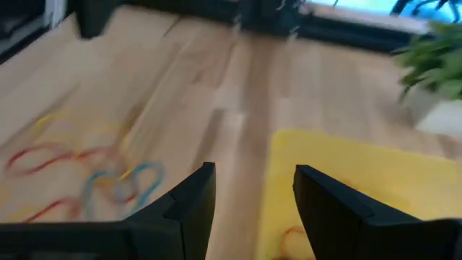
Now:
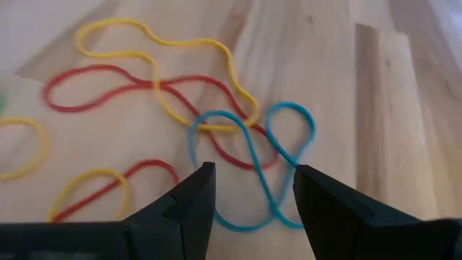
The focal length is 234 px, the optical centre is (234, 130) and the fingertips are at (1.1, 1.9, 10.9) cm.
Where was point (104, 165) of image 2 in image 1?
[34, 204]
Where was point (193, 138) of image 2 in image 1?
[90, 187]
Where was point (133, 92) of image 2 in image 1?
[61, 161]
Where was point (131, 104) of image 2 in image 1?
[59, 169]
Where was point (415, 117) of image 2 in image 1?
[228, 166]
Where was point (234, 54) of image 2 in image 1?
[129, 133]
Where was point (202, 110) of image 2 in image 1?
[99, 171]
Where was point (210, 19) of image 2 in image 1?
[120, 110]
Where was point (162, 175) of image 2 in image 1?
[68, 209]
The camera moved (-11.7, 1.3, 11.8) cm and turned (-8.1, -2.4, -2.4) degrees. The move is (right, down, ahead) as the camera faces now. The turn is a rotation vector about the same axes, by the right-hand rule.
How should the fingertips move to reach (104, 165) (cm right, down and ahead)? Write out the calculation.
Same point in image 1: (34, 204)
Lens distortion: too large to triangulate
Estimated depth ≈ 12.0 cm
Right of the camera = (x - centre x) * depth / focal length = (104 - 234) * 12.0 / 234 = -6.7 cm
Down from the camera = (y - centre y) * depth / focal length = (165 - 130) * 12.0 / 234 = 1.8 cm
From the fingertips = (right, down, depth) - fingertips = (-6.7, 1.8, 12.0) - (1.1, 1.9, 10.9) = (-7.8, -0.1, 1.1) cm
Between the fingers? no
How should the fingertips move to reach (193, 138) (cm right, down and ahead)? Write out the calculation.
Same point in image 1: (90, 187)
Lens distortion: small
With the camera's turn undone = (90, 187) rotated by (8.1, 2.4, 2.4) degrees = (105, 146)
Shift in x = 105 - 193 = -88 px
Pixels from centre = 105 - 234 = -129 px
Depth = (focal length * move right - pixels from centre * move ahead) / shift = (234 * (-11.7) - (-129) * 11.8) / (-88) = (-2737.8 - (-1522.2)) / (-88) = -1215.6 / (-88) = 13.8 cm
Right of the camera = (x - centre x) * depth / focal length = (193 - 234) * 13.8 / 234 = -2.4 cm
Down from the camera = (y - centre y) * depth / focal length = (138 - 130) * 13.8 / 234 = 0.5 cm
From the fingertips = (right, down, depth) - fingertips = (-2.4, 0.5, 13.8) - (1.1, 1.9, 10.9) = (-3.5, -1.4, 2.9) cm
Between the fingers? no
